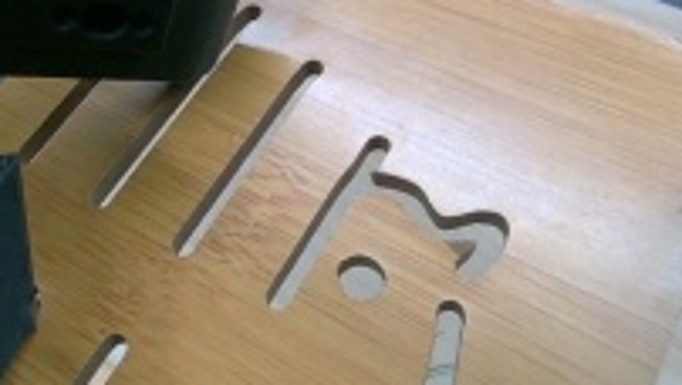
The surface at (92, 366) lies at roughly 85 millimetres from the camera.
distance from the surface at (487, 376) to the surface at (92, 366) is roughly 45 millimetres
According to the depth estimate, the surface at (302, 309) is 85 millimetres from the camera.
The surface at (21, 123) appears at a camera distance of 96 millimetres.
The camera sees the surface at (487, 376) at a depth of 81 millimetres.
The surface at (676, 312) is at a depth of 82 millimetres.
